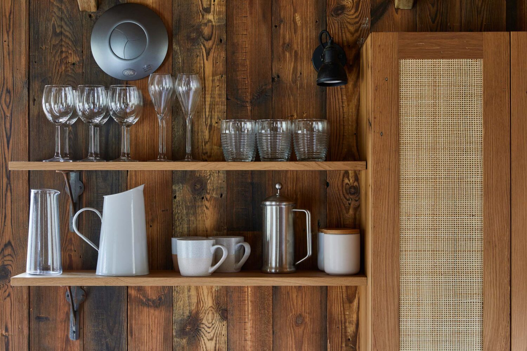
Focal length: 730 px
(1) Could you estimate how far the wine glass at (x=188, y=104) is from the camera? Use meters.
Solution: 1.80
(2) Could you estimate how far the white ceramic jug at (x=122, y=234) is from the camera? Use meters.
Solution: 1.76
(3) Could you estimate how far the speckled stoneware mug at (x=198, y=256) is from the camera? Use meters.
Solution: 1.74
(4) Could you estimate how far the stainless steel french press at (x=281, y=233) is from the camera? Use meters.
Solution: 1.78
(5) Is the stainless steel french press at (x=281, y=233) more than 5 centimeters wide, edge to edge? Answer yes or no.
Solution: yes
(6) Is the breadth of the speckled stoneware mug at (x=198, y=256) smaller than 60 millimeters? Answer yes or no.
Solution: no
